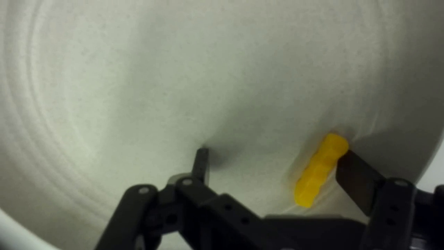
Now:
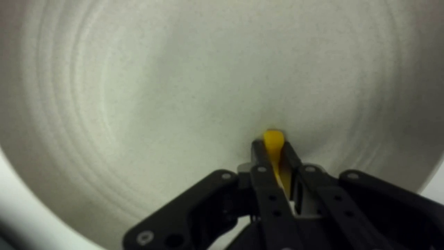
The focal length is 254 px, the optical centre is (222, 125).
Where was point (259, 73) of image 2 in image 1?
[235, 67]
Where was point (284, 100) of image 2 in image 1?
[263, 96]
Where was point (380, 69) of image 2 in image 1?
[365, 62]
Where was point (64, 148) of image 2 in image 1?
[27, 150]
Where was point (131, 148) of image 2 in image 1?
[101, 149]
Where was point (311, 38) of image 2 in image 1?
[290, 28]
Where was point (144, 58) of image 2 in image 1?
[107, 52]
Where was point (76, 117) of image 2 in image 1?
[38, 117]
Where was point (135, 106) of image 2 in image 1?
[101, 104]
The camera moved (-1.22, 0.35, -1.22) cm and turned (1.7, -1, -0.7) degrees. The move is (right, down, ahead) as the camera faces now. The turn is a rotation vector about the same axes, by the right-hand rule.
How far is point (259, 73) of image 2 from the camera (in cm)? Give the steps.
Match in image 1: (235, 67)
Lens distortion: small
With the camera's turn undone = (235, 67) rotated by (-1.7, 1, 0.7) degrees = (240, 75)
Shift in x = 240 - 259 = -19 px
Pixels from centre = 240 - 222 = 18 px
Depth = (focal length × move right - pixels from centre × move ahead) / shift = (254 × (-1.22) - 18 × (-1.22)) / (-19) = (-309.88 - (-21.96)) / (-19) = -287.92 / (-19) = 15.2 cm
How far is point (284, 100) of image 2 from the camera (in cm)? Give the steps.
Match in image 1: (263, 96)
Lens distortion: small
With the camera's turn undone = (263, 96) rotated by (-1.7, 1, 0.7) degrees = (268, 104)
Shift in x = 268 - 284 = -16 px
Pixels from centre = 268 - 222 = 46 px
Depth = (focal length × move right - pixels from centre × move ahead) / shift = (254 × (-1.22) - 46 × (-1.22)) / (-16) = (-309.88 - (-56.12)) / (-16) = -253.76 / (-16) = 15.9 cm
